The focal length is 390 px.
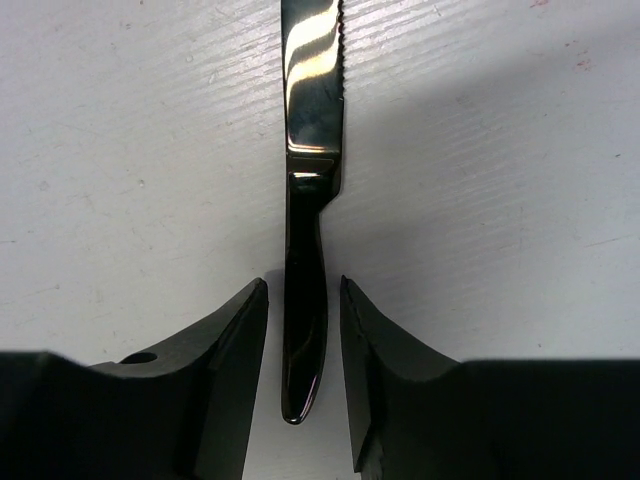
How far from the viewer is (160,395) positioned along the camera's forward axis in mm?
50

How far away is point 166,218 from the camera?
14.5 centimetres

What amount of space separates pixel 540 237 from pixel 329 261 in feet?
0.238

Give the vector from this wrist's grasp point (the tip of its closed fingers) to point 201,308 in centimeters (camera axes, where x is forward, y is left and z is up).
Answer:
(0.8, 4.1, -0.9)

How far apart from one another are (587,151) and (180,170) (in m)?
0.134

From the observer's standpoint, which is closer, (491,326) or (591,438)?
(591,438)

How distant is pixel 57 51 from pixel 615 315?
21.2 centimetres

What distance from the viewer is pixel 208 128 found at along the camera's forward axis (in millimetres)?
132

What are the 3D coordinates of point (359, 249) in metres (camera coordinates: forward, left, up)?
(0.141, -0.014, -0.001)

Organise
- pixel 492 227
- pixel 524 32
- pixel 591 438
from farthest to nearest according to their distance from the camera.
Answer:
pixel 492 227 → pixel 524 32 → pixel 591 438

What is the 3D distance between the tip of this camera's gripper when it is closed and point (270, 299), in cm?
1.4

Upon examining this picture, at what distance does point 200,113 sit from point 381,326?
9.1 cm

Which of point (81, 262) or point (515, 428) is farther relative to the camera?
point (81, 262)

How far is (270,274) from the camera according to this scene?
148mm

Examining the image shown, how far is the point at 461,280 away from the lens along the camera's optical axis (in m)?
0.140

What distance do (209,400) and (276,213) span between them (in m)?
0.080

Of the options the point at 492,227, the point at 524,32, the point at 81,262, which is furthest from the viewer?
the point at 81,262

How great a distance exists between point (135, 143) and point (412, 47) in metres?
0.098

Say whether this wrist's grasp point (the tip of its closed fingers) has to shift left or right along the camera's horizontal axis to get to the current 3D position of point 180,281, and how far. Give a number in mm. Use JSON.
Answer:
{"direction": "left", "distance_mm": 49}

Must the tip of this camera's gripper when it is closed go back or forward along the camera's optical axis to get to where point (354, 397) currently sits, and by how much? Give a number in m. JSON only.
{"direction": "back", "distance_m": 0.057}

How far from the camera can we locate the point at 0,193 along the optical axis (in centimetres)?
15.0

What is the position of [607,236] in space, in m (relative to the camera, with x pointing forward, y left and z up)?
(0.128, -0.095, 0.003)

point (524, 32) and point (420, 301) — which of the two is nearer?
point (524, 32)

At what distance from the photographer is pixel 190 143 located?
134mm

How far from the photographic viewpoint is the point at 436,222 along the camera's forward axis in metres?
0.134

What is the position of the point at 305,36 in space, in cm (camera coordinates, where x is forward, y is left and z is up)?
(11.8, 0.5, 6.4)

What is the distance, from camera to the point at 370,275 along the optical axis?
0.144 meters
